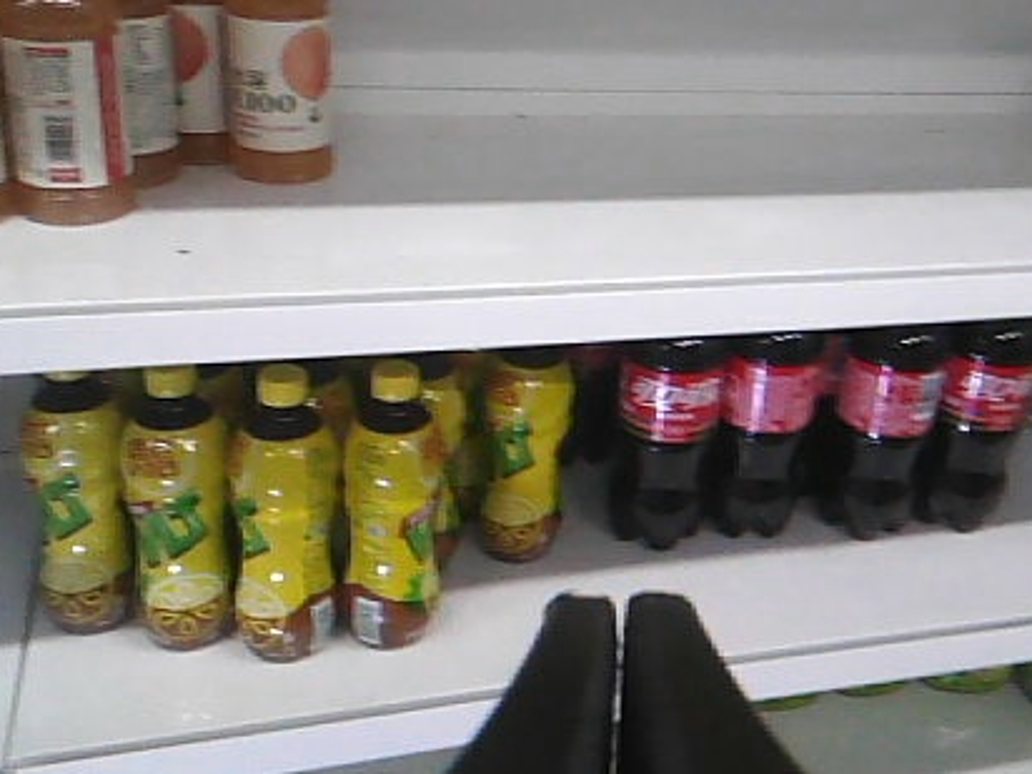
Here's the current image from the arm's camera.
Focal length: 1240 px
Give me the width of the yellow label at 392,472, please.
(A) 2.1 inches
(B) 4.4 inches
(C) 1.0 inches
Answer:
A
